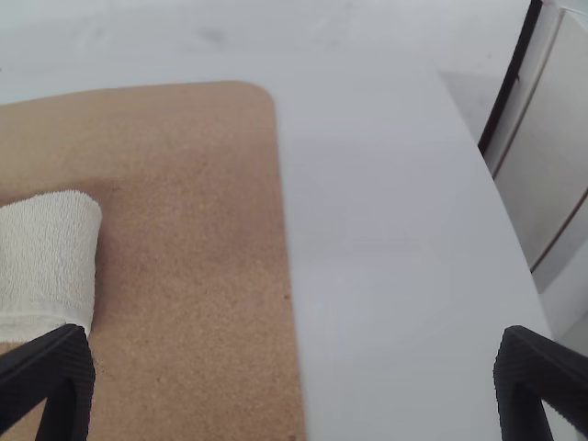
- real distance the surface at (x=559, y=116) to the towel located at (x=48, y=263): 844 mm
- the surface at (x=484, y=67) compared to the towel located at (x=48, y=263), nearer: The towel located at (x=48, y=263)
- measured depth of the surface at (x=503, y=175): 1036 mm
